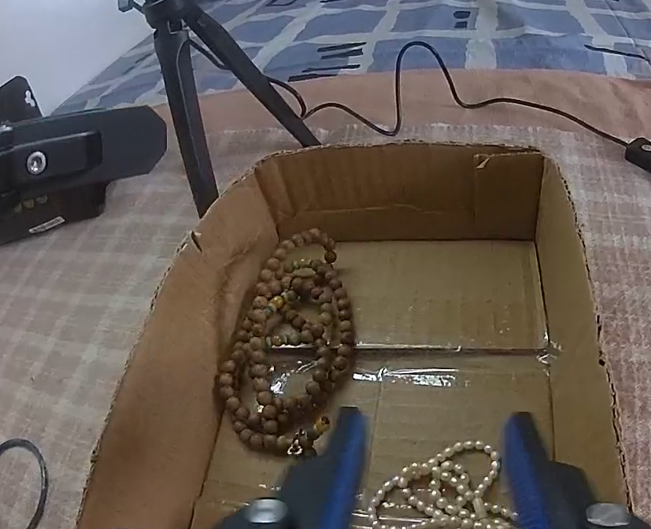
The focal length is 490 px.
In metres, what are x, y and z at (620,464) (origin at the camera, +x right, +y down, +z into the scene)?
(0.081, 0.057, 0.109)

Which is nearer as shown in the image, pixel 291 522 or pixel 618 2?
pixel 291 522

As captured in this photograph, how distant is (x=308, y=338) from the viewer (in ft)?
0.766

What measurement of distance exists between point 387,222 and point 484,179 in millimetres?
62

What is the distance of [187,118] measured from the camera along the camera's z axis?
0.286 meters

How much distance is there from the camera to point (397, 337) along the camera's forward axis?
23.2cm

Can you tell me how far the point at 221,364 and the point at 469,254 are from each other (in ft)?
0.475

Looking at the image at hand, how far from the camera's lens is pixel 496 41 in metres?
0.516

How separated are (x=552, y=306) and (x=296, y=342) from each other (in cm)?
12.5

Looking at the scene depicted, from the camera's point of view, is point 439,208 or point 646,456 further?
point 439,208

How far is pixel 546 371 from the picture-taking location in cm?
19.8

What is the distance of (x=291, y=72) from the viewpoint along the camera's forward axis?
56.0 centimetres

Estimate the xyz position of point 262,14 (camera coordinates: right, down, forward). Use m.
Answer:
(-0.133, -0.448, 0.792)

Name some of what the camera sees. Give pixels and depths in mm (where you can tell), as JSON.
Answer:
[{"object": "brown wooden bead necklace", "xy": [291, 338]}, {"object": "black tripod", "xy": [178, 72], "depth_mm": 274}, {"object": "open cardboard box", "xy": [571, 252], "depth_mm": 181}, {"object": "white pearl necklace", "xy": [445, 496]}, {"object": "dark bangle", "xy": [13, 492]}]

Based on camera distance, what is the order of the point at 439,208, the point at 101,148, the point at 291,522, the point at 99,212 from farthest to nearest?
the point at 99,212 > the point at 439,208 > the point at 101,148 > the point at 291,522

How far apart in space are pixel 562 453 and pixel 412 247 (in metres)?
0.145

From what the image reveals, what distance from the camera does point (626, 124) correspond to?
325 millimetres

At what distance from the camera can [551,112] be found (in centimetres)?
35.2
